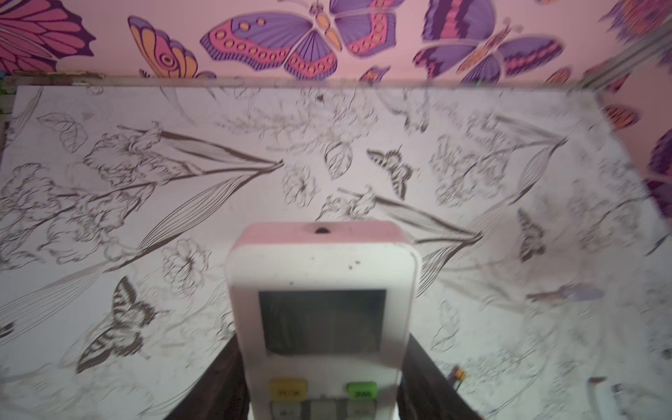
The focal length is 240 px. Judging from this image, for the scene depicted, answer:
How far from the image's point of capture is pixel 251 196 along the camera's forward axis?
33.3 cm

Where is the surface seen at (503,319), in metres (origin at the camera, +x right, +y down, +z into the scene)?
(0.272, 0.160, 0.354)

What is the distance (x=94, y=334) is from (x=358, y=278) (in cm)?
34.0

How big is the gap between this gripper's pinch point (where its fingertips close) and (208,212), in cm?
27.1

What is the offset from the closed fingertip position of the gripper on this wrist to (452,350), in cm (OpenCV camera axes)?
(18.1, 13.6, 23.1)

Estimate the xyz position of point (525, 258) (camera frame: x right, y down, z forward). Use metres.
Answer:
(0.339, 0.084, 0.393)

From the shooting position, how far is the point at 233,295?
0.062m

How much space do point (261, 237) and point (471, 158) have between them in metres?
0.483

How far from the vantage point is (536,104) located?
0.520 metres

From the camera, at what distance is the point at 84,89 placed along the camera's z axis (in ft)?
1.086

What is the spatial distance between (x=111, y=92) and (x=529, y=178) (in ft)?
2.341

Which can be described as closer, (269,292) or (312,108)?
(269,292)

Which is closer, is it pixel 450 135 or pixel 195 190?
pixel 195 190

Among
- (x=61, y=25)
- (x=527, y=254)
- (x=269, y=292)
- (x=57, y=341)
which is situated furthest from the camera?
(x=527, y=254)

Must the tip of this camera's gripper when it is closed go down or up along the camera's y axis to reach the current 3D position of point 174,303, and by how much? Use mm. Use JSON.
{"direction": "down", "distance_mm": 57}

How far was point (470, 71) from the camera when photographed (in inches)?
19.75

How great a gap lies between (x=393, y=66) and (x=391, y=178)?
0.215m

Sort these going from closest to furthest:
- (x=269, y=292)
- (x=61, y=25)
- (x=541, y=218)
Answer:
(x=269, y=292)
(x=61, y=25)
(x=541, y=218)

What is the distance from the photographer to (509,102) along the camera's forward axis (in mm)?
504

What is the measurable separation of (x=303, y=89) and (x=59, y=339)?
1.416ft

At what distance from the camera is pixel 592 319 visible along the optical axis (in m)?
0.385

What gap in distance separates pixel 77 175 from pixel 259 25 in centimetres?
30.3

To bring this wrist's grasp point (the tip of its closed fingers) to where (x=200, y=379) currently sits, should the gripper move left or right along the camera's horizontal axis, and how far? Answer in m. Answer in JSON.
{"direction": "left", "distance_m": 0.034}

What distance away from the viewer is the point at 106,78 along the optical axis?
354 mm

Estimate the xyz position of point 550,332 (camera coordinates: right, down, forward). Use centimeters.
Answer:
(35.2, 18.3, 36.3)

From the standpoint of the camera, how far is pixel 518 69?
524 mm
